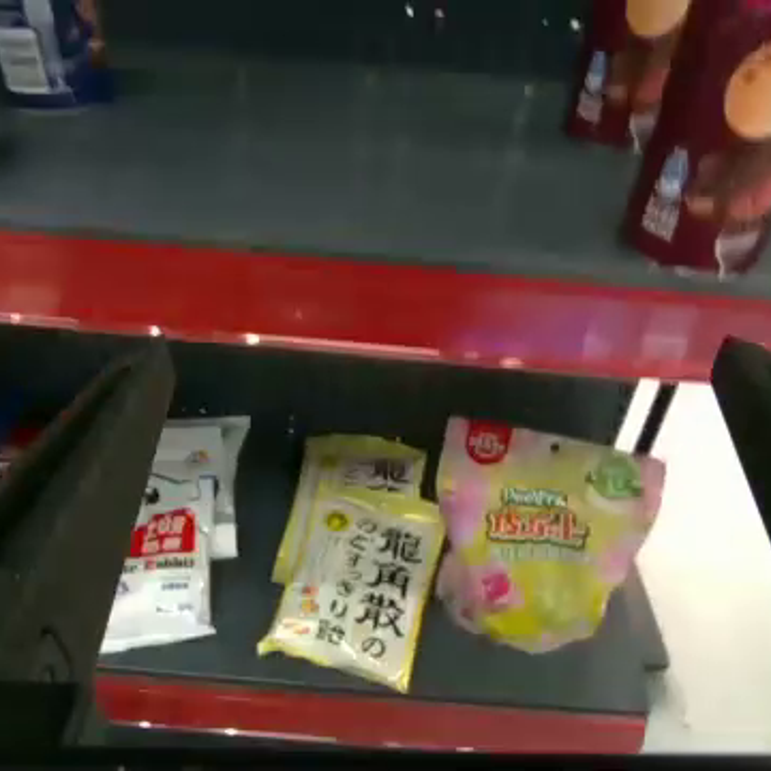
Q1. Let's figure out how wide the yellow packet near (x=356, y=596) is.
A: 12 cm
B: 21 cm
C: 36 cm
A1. A

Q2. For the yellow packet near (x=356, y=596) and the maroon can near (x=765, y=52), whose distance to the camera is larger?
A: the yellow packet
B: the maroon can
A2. A

